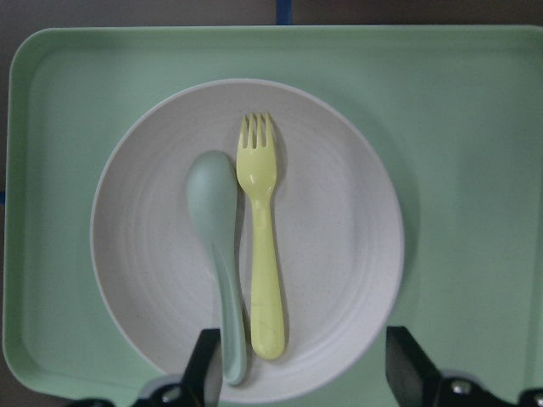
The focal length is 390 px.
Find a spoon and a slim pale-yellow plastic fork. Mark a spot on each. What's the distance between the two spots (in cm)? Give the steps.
Spoon: at (212, 184), depth ≈ 25.6 cm
Slim pale-yellow plastic fork: at (257, 165), depth ≈ 24.8 cm
Gap in the image plane ≈ 3.2 cm
Depth gap = 25.6 − 24.8 = 0.8 cm
Distance = √(gap in the image plane² + depth gap²) = √(3.2² + 0.8²) = 3.3 cm
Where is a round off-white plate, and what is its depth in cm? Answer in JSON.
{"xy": [336, 209], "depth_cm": 25.6}
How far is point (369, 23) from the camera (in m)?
0.251
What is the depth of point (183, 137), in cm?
26.0
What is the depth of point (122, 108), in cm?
28.2
